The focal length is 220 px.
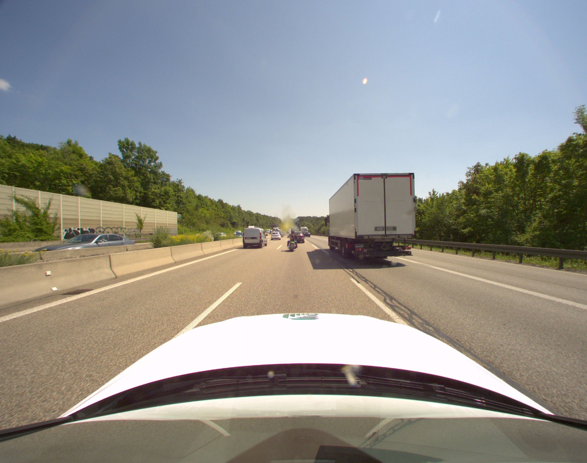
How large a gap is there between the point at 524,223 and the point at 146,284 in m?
23.0

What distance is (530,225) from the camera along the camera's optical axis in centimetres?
1351

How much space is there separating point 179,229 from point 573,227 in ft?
229

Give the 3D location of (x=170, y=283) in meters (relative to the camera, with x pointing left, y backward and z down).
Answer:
(3.81, -6.58, 1.58)

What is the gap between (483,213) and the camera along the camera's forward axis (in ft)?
61.6

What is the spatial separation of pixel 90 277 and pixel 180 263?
4291 mm

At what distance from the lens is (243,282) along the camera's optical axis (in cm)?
651

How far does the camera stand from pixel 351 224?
32.6ft

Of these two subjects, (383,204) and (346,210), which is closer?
(383,204)

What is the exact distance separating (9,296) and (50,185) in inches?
1652

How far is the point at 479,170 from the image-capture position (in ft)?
87.5

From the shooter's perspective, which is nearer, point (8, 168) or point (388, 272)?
point (388, 272)

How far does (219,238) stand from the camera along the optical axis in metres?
19.3

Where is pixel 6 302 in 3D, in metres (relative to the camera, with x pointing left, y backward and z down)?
(6.05, -4.57, 1.49)

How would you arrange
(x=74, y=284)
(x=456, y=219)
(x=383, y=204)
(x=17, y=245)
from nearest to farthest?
1. (x=74, y=284)
2. (x=383, y=204)
3. (x=17, y=245)
4. (x=456, y=219)

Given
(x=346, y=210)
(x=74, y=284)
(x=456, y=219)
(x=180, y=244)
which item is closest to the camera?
(x=74, y=284)

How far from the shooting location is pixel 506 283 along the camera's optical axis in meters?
5.90

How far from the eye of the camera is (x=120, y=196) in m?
35.5

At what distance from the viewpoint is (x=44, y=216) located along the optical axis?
74.5 feet

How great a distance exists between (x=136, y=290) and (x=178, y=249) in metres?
6.12

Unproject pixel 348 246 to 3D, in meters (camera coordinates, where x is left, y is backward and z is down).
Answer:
(-2.55, -10.95, 0.80)

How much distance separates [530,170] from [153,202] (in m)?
55.9

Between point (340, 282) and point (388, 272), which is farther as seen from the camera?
point (388, 272)
